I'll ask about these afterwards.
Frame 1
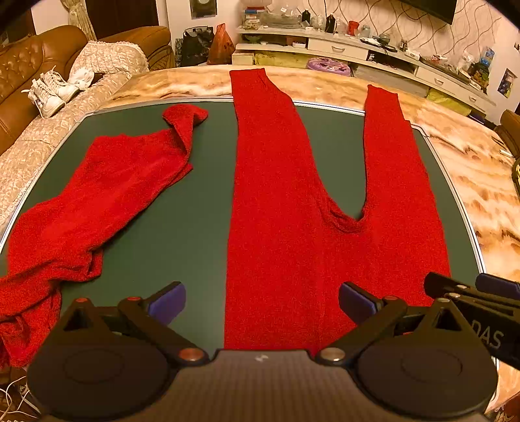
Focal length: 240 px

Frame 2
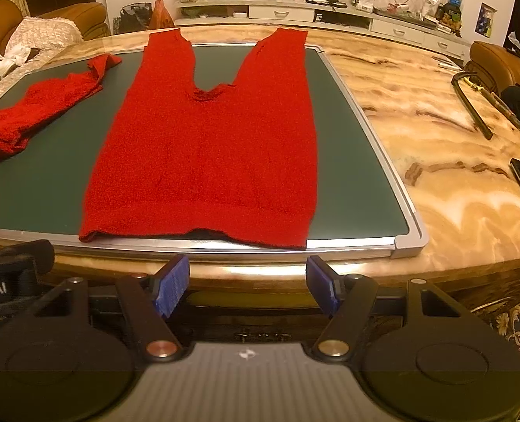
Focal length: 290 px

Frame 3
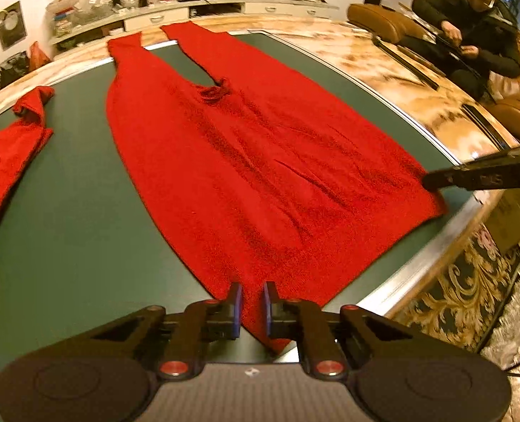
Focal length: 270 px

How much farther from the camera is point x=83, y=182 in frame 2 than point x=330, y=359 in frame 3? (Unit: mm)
260 millimetres
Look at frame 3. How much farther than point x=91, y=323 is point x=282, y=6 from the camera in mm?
1674 millimetres
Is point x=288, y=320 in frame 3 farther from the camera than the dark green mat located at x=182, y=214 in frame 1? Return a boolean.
false
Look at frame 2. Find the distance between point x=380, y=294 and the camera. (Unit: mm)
89 millimetres
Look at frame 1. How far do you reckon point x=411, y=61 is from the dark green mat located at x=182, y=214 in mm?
2159 millimetres
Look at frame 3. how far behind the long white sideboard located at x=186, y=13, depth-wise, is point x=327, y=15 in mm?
518 millimetres
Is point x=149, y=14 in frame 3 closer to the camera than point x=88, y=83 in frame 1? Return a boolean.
false
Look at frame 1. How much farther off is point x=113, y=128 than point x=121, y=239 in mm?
154 millimetres
